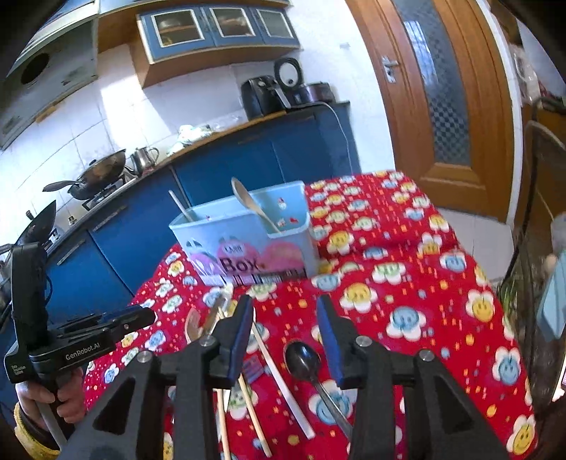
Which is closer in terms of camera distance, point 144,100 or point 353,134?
point 144,100

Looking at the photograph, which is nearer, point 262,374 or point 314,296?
point 262,374

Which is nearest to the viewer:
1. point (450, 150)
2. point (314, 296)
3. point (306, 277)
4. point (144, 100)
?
point (314, 296)

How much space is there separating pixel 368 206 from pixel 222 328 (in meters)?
0.349

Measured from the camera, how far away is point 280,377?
0.166 meters

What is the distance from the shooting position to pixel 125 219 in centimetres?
59.5

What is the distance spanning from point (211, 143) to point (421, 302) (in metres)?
0.838

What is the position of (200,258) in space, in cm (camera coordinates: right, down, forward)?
(-11.8, 1.7, 29.0)

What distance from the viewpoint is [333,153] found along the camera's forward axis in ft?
4.135

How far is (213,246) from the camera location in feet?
0.893

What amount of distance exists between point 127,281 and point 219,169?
0.559m

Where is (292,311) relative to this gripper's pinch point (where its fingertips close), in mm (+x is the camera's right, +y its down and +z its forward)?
(9, 37, 107)

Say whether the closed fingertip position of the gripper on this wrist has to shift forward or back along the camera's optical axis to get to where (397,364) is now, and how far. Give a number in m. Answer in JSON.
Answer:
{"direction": "back", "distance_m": 0.063}

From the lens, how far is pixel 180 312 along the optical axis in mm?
292

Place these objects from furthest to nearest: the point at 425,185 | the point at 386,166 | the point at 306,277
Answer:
the point at 386,166 → the point at 425,185 → the point at 306,277

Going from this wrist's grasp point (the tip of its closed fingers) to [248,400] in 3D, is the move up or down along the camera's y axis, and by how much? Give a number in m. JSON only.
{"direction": "down", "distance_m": 0.101}

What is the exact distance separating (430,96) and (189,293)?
146.6 centimetres

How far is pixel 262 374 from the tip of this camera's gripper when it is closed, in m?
0.099

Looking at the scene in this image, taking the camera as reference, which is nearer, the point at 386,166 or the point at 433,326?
the point at 433,326

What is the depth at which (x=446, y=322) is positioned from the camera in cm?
15.2

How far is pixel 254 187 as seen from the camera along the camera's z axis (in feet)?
3.070

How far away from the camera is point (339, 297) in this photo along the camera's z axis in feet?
0.753

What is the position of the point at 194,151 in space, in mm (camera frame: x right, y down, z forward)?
(-335, -352, 709)

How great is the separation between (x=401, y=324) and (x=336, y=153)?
4.314ft

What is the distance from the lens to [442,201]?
114.4 centimetres

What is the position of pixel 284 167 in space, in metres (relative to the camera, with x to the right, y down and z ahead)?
(0.006, -0.385, 1.029)

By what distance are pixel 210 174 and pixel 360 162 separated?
1.172m
